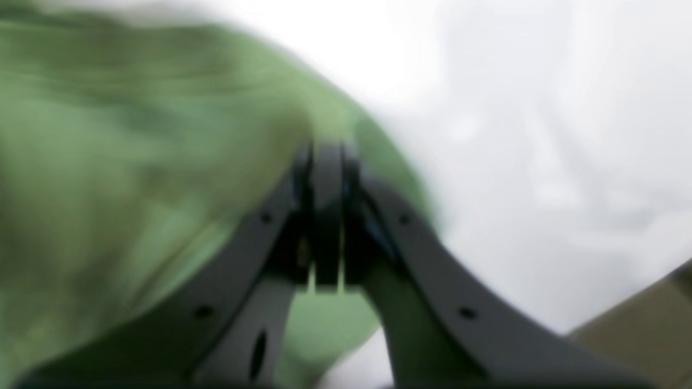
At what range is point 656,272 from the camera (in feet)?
0.575

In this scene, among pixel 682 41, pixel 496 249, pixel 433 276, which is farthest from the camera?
pixel 496 249

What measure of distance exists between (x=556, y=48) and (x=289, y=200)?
0.120 m

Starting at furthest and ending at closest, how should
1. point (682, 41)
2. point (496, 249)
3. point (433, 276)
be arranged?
1. point (496, 249)
2. point (682, 41)
3. point (433, 276)

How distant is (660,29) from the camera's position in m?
0.128

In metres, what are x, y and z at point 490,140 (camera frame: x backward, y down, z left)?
(-0.154, -0.024, -0.063)

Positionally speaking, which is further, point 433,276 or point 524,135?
point 524,135

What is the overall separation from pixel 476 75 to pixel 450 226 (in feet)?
0.239

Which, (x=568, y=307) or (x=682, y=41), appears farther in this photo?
(x=568, y=307)

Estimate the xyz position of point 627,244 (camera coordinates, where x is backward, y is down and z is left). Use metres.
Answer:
(-0.170, 0.024, -0.136)

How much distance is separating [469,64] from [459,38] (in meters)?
0.011

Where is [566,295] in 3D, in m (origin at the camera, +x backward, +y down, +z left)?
(-0.187, 0.053, -0.117)

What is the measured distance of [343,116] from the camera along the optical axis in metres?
0.148

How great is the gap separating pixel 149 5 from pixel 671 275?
271mm

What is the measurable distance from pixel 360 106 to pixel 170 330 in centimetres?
11.9

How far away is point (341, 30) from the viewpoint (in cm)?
13.8

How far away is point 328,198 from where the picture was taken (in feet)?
0.289

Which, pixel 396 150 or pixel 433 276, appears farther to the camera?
pixel 396 150

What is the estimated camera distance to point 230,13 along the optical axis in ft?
0.454

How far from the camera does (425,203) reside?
6.72 inches

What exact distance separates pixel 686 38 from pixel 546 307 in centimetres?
13.7

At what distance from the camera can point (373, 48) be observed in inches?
5.51

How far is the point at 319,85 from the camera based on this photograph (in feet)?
0.472
